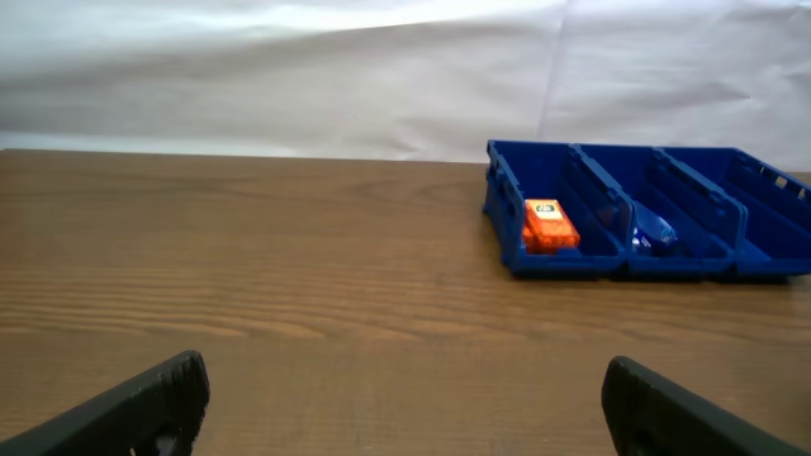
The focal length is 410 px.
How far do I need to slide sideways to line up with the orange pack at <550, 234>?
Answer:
right: 124 mm
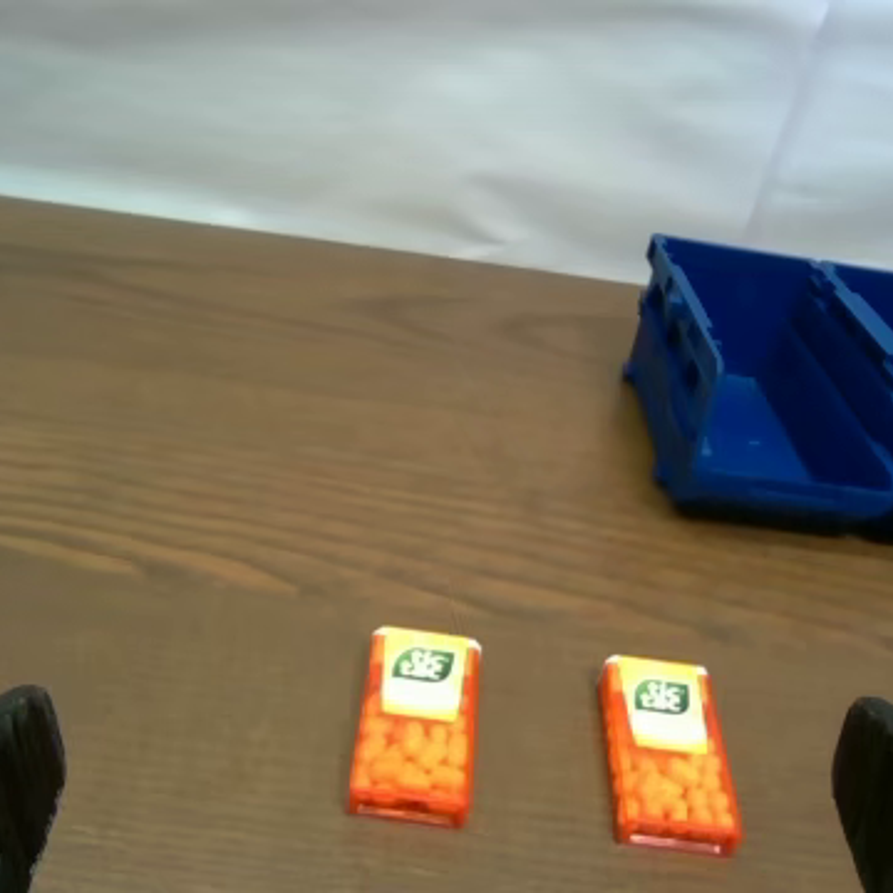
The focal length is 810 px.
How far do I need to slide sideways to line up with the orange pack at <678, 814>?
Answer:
right: 69 mm
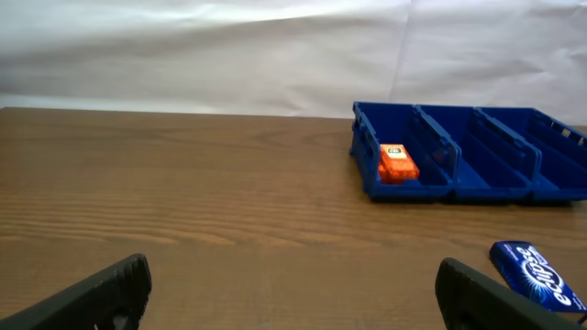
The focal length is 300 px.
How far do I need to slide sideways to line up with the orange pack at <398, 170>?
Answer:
right: 124 mm
